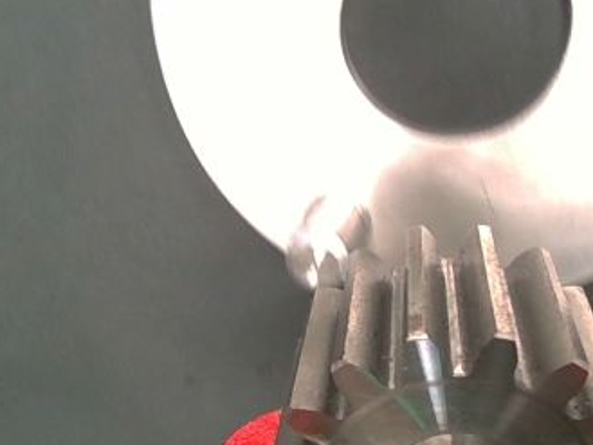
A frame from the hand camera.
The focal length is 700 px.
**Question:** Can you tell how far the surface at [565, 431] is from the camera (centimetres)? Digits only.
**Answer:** 7.2

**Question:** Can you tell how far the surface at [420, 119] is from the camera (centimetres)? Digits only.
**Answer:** 16.2

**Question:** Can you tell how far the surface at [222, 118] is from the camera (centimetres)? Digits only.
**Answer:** 16.8

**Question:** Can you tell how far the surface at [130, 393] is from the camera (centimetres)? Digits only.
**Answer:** 21.1

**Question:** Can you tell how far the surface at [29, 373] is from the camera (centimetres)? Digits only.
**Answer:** 21.6

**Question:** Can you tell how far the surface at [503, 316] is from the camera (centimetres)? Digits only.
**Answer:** 7.3

